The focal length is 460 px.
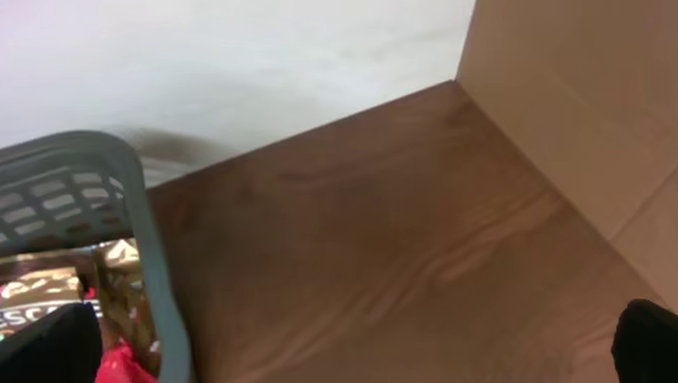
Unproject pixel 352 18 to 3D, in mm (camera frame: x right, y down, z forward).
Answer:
(21, -260, 676)

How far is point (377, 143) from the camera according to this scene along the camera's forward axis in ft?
2.613

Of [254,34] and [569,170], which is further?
[569,170]

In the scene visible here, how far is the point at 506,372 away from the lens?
0.571m

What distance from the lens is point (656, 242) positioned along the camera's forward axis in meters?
0.590

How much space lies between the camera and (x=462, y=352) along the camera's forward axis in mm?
587

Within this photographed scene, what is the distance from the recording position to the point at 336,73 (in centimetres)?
74.9

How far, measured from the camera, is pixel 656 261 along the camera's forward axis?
1.975 ft

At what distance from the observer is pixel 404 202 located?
0.723 m

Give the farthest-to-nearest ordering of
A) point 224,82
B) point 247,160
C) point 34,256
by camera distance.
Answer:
point 247,160 > point 224,82 > point 34,256

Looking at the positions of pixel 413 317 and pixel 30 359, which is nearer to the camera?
pixel 30 359

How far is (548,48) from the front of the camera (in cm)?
64.1

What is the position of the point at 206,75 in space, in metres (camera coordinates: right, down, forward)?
(-0.185, -0.164, 0.645)

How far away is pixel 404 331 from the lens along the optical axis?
0.605 m

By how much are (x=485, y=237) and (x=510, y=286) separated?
0.273 ft

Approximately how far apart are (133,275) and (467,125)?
60.6 cm

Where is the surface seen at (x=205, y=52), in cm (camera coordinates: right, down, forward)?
(-18.0, -18.8, 61.8)

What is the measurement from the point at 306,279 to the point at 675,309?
515mm

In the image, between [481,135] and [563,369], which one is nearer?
[563,369]

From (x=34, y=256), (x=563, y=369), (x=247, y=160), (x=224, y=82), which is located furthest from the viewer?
(x=247, y=160)

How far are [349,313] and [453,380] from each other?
15.7 centimetres

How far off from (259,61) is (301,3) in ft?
0.340

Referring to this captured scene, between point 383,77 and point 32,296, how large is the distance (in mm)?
594
